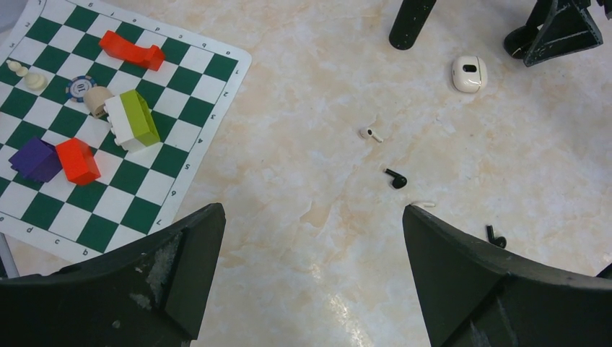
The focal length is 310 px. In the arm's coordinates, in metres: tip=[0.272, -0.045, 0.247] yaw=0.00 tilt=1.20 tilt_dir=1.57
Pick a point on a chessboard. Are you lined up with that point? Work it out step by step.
Chessboard: pixel (77, 220)
Where the gripper would land if lowered straight down: (311, 253)
Offset right in the picture ≈ -0.280 m
Offset up in the picture ≈ 0.036 m
Picture right, in the arm's axes = (cos(yaw), sin(yaw)) = (cos(0.00), sin(0.00)) = (1.000, 0.000)
Picture up, in the arm's axes = (-sin(yaw), cos(yaw)) = (0.000, 1.000)
Move = offset right * picture right + offset up * picture up = -0.280 * (1.000, 0.000) + 0.036 * (0.000, 1.000) = (-0.280, 0.036) m
Goal = tip + move = (0.272, -0.045) + (-0.280, 0.036) = (-0.008, -0.009) m
Distance to move = sqrt((-0.280)^2 + 0.036^2) = 0.282 m
Lined up (within 0.02 m)? 0.282 >= 0.02, so no
